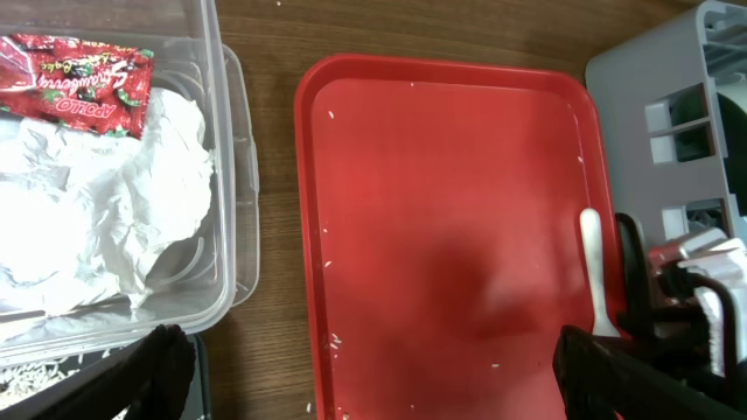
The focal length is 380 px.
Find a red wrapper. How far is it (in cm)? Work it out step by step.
Pixel: (74, 81)
Edges: (65, 127), (79, 40)
Span in the image = √((79 − 65)² + (127 − 40)²) = 88 px
Physical span ≈ 5.3 cm
Depth = focal length × physical span ÷ span in the image = 380 × 5.3 ÷ 88 = 22.9 cm
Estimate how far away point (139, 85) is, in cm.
22.9
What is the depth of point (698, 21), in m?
0.309
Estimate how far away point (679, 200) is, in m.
0.321
